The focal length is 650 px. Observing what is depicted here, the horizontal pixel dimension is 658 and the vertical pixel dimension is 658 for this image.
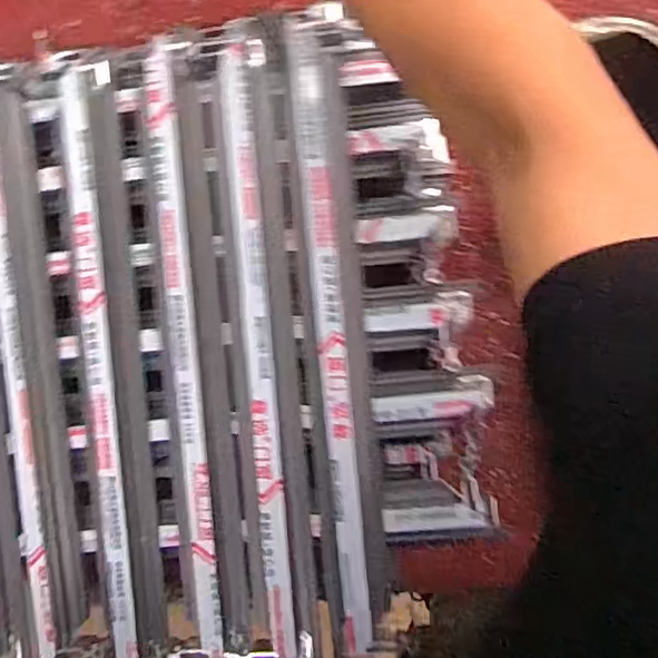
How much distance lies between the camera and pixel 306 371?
52.7 cm

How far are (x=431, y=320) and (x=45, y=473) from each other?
344mm

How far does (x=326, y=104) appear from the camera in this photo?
50.8 cm

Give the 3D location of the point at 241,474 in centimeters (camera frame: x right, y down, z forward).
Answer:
(-7.3, 12.0, 53.7)

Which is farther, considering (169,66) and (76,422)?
(76,422)

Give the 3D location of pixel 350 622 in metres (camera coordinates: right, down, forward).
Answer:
(0.017, 0.229, 0.504)

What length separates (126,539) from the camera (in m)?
0.532

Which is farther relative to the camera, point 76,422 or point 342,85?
point 76,422

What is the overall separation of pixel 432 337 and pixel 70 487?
1.089ft

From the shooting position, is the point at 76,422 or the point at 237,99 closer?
the point at 237,99

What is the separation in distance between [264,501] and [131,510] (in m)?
0.117

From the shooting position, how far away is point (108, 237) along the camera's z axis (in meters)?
0.531

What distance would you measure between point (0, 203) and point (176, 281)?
0.162 meters

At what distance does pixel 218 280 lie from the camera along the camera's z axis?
539 mm

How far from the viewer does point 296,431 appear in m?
0.533

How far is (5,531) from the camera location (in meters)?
0.561

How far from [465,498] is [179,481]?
9.07 inches

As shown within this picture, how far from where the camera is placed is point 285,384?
529 mm

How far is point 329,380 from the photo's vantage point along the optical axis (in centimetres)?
50.7

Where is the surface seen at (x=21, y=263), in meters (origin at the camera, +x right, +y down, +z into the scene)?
(-0.253, -0.054, 0.540)

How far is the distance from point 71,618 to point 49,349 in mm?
227
